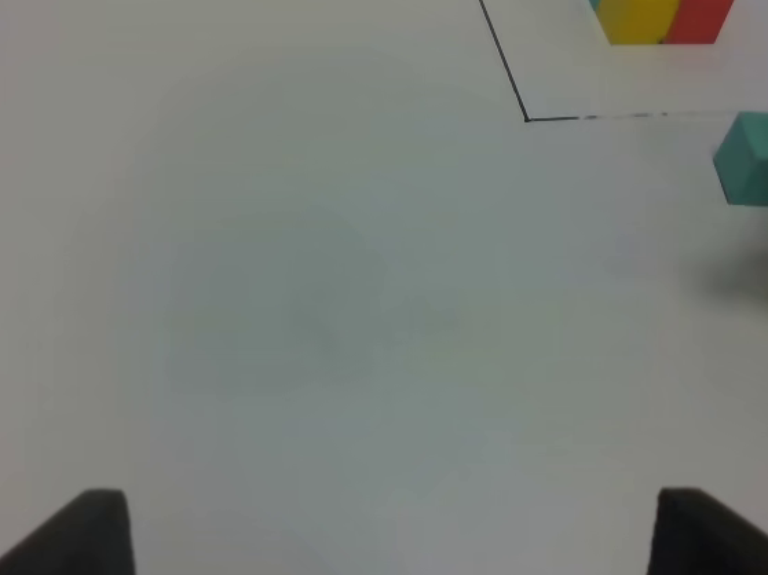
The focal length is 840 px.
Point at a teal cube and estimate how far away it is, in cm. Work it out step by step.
Pixel: (757, 164)
Edges: (758, 206), (763, 114)
Apparent size = sqrt((763 - 758)^2 + (206 - 114)^2) = 92 px
Actual size: about 5.2 cm
Distance = focal length * actual size / apparent size = 840 * 5.2 / 92 = 47.5 cm
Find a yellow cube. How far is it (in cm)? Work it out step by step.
Pixel: (637, 8)
Edges: (598, 11), (676, 11)
Apparent size = 676 - 598 = 78 px
Actual size: about 5.3 cm
Distance = focal length * actual size / apparent size = 840 * 5.3 / 78 = 57.1 cm
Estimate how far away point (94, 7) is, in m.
0.560
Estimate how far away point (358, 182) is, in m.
0.481
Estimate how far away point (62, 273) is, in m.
0.428
